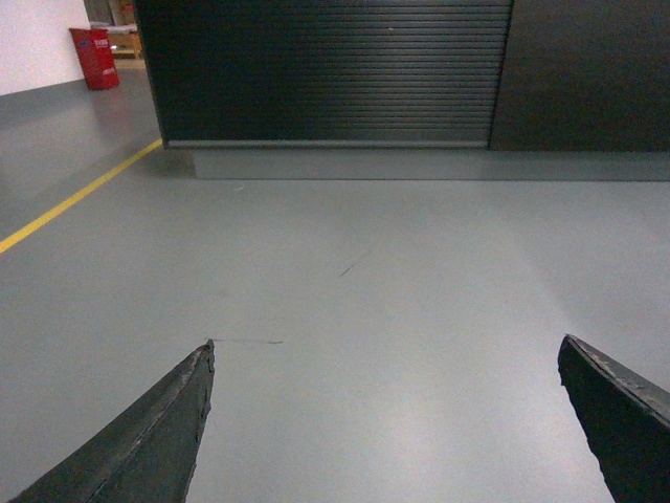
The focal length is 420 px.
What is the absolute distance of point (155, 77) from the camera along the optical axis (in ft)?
5.218

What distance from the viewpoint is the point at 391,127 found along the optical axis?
165.6cm

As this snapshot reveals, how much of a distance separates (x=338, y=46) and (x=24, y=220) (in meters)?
1.307

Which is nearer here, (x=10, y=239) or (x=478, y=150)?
(x=10, y=239)

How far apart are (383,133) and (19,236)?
4.437ft

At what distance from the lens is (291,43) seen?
1.519 metres

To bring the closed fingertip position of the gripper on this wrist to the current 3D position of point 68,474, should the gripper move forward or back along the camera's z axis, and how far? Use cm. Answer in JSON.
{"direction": "back", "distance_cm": 3.6}

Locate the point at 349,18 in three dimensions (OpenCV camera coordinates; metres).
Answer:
(0.017, -0.851, 1.470)

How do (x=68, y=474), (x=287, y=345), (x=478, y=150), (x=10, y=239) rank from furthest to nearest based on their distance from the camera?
1. (x=478, y=150)
2. (x=10, y=239)
3. (x=287, y=345)
4. (x=68, y=474)

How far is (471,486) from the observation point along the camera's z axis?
67.7 cm

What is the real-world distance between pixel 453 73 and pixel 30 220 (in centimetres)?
164.1

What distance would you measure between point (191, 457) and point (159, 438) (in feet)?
0.050

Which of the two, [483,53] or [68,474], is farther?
[483,53]

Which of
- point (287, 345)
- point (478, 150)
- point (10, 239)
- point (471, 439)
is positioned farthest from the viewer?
point (478, 150)

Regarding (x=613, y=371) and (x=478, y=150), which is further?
(x=478, y=150)

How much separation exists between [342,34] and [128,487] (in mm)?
1661

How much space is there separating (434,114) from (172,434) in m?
1.700

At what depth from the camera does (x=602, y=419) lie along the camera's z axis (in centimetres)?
8.2

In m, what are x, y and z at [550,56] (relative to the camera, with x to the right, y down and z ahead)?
(0.740, -0.735, 1.505)

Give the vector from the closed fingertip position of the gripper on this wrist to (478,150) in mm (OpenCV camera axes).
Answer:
(535, -465, 1592)

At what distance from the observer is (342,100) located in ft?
5.284

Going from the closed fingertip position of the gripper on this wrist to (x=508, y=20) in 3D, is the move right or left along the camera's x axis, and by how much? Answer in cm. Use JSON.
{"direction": "right", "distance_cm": 56.4}

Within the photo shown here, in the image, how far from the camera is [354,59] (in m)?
1.538

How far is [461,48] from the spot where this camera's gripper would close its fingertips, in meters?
1.662

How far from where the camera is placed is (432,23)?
4.821 feet

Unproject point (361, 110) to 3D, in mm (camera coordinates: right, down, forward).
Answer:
(68, -580, 1628)

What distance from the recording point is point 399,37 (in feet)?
4.909
